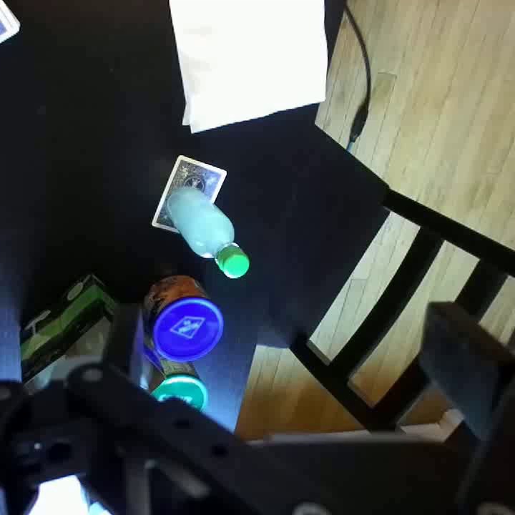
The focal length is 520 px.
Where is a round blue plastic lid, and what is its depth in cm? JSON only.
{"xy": [187, 330], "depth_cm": 65.6}
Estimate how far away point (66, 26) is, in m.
0.509
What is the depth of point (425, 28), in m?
1.658
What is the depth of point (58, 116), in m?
0.542
